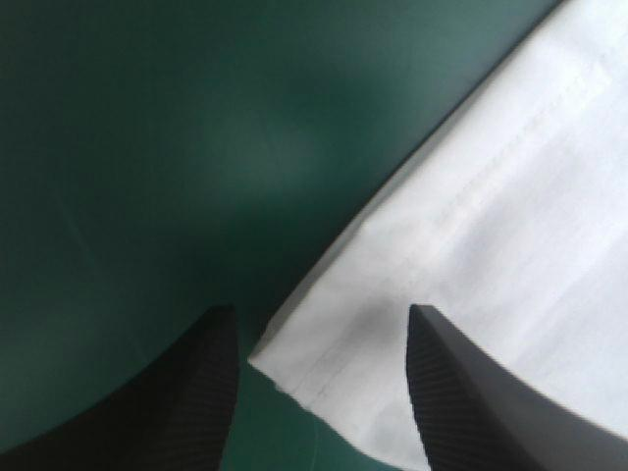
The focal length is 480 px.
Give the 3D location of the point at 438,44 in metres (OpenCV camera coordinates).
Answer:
(0.030, -0.040, 0.116)

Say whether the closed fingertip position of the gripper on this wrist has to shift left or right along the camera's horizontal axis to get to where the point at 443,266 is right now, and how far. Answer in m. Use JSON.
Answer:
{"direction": "right", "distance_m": 0.033}

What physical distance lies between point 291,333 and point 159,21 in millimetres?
86

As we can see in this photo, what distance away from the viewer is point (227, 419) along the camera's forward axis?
0.11 m

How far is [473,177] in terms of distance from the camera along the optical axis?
0.404 feet

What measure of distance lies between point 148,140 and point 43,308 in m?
0.06

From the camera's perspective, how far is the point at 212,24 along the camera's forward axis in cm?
11.7

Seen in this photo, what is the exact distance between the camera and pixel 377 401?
0.455ft

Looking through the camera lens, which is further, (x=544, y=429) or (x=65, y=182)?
(x=65, y=182)

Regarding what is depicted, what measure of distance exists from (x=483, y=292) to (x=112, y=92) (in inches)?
4.29

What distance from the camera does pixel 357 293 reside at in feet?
0.43

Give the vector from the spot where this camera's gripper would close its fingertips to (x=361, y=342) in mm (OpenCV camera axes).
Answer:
(12, 4, 11)

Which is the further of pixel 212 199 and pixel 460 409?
pixel 212 199

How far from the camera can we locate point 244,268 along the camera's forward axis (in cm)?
13.1

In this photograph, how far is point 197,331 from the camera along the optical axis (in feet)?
0.34

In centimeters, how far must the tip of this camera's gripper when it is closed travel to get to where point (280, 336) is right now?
1.4

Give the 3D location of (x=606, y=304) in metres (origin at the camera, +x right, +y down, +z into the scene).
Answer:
(0.078, 0.025, 0.130)

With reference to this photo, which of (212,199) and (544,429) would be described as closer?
(544,429)

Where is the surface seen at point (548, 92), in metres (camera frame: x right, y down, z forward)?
(0.057, -0.029, 0.118)

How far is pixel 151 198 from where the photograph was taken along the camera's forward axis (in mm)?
128

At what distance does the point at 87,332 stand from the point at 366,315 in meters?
0.08

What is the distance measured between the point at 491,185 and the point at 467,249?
18mm

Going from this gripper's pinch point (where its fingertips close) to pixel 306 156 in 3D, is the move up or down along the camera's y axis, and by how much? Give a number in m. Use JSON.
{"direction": "up", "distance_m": 0.046}

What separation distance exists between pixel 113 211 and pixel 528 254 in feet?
0.36

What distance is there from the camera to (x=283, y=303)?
0.13m
